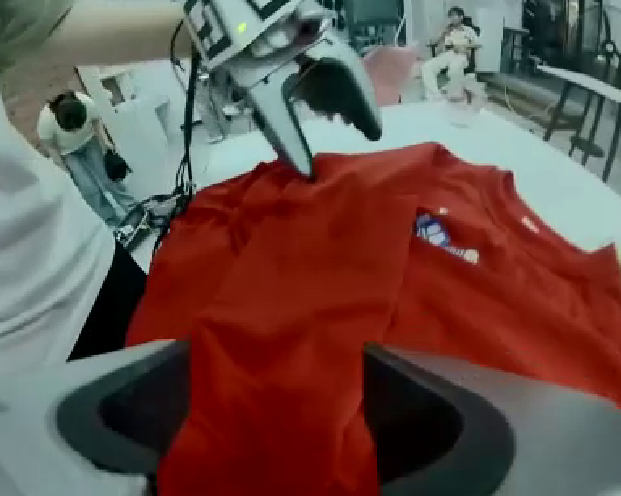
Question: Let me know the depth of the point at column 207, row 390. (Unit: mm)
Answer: 141 mm

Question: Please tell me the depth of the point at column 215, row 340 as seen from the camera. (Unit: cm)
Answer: 16.2 cm

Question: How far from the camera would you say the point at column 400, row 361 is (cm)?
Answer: 7.5 cm

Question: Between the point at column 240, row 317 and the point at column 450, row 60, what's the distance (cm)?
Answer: 371.6 cm

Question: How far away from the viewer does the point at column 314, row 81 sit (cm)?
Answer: 21.8 cm

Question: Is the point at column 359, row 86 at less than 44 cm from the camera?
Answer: Yes

